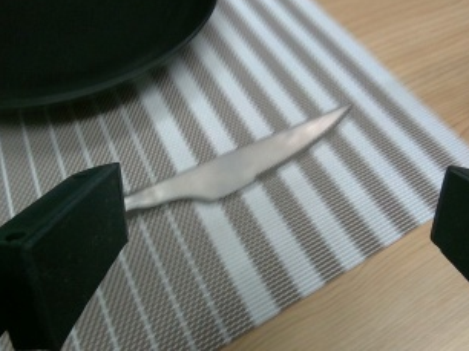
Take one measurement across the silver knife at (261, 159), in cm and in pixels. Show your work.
True size ≈ 10.5 cm
Endpoints: (142, 209), (329, 131)
Size in pixels = sqrt((329 - 142)^2 + (209 - 131)^2) = 203 px
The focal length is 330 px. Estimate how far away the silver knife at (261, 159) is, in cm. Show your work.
Depth = focal length * true size / size in pixels = 330 * 10.5 / 203 = 17.1 cm
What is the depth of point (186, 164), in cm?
17.0
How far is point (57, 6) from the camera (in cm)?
22.5
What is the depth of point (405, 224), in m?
0.158
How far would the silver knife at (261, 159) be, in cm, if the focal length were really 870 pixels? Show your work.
Depth = focal length * true size / size in pixels = 870 * 10.5 / 203 = 45.0 cm
